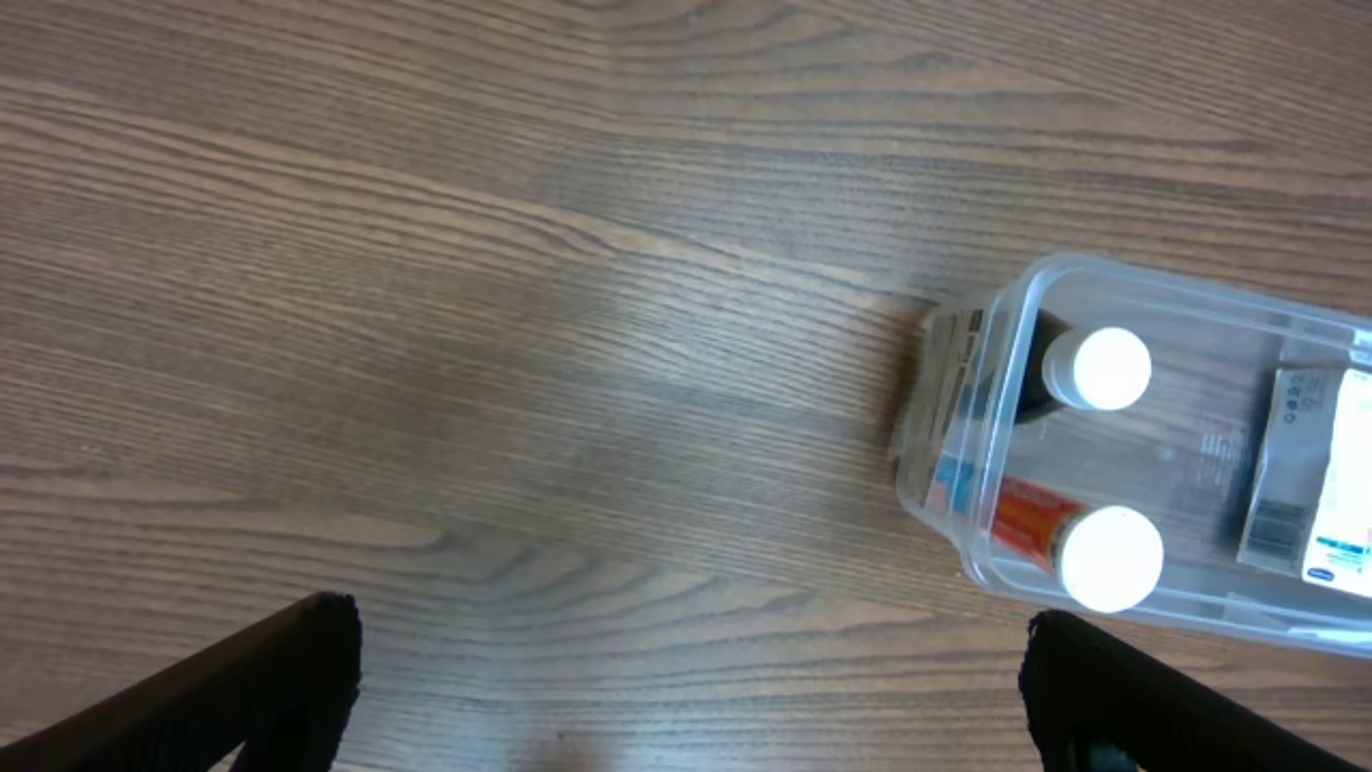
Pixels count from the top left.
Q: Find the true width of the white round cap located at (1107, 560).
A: 0.034 metres
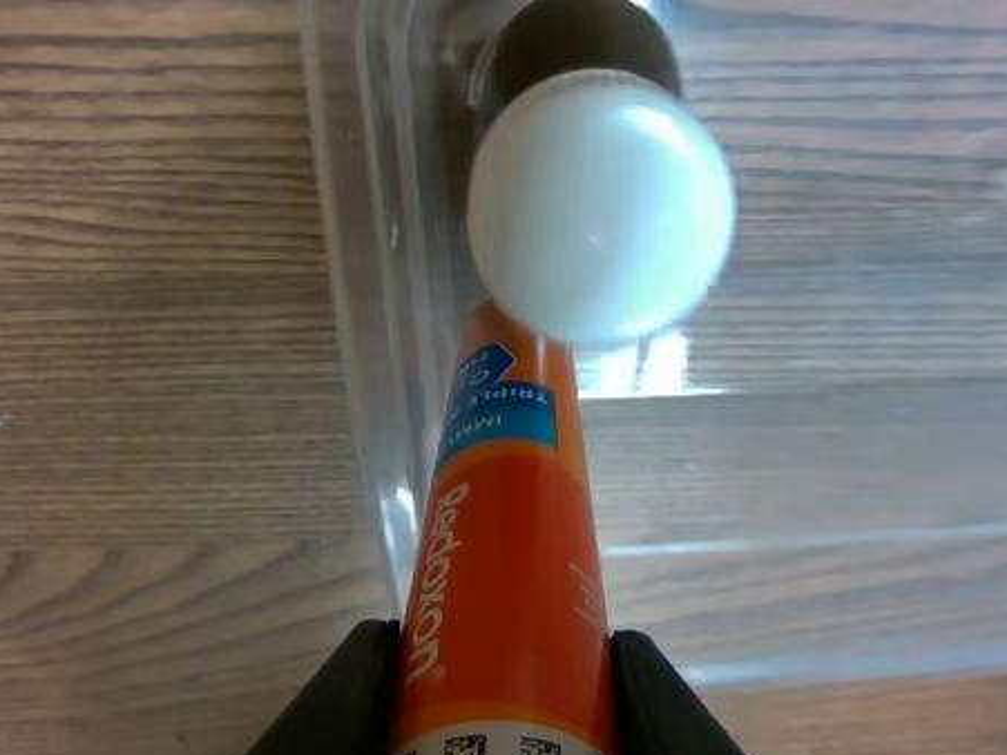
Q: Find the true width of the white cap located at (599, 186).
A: 0.029 metres
